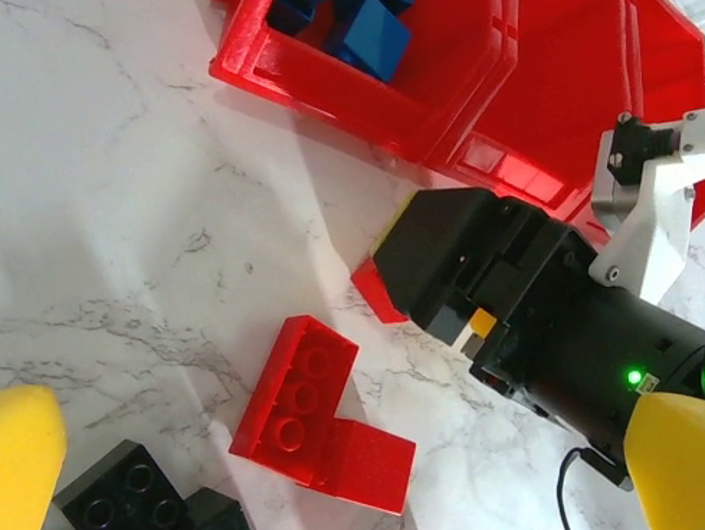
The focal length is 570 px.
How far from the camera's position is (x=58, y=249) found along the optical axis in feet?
0.69

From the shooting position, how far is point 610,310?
0.20 metres

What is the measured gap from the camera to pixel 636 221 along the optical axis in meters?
0.21

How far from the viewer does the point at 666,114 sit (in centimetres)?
42.4

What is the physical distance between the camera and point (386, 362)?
29.8 centimetres

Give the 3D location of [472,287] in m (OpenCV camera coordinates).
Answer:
(0.045, 0.008, 0.214)

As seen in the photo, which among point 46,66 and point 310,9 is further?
point 310,9

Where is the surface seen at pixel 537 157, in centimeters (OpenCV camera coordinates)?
(11.9, -6.9, 36.3)

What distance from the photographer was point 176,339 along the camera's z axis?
0.23 metres

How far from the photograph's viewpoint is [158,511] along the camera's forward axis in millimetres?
199

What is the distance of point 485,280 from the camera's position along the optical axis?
0.21 m

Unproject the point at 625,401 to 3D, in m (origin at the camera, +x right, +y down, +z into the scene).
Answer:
(0.088, 0.044, 0.184)

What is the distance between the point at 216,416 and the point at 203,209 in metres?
0.09

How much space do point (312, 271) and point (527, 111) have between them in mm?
200

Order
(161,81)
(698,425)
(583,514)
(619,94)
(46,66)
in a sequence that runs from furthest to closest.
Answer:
(583,514), (619,94), (161,81), (46,66), (698,425)

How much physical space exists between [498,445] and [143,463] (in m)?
0.22

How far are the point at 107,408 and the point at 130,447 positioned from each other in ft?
0.06

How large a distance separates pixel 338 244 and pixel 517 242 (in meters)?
0.10

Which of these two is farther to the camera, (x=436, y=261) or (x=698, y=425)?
(x=436, y=261)

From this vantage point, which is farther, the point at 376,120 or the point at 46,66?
the point at 376,120

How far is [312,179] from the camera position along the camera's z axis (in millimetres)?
286

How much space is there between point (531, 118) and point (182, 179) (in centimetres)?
24.2

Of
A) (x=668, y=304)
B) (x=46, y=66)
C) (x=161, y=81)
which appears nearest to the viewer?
(x=46, y=66)
